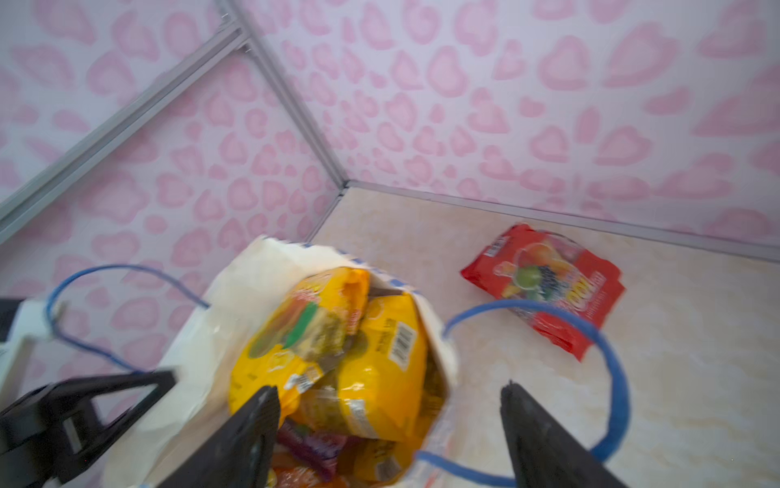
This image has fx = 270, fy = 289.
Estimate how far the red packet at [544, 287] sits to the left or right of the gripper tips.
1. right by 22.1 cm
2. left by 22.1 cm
1.
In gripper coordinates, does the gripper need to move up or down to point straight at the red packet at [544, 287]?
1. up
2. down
2.
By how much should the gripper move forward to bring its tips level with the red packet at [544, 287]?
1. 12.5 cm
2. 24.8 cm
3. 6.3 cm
2.
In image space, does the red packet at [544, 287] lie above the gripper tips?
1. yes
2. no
1.
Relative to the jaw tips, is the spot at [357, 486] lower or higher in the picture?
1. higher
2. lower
2.
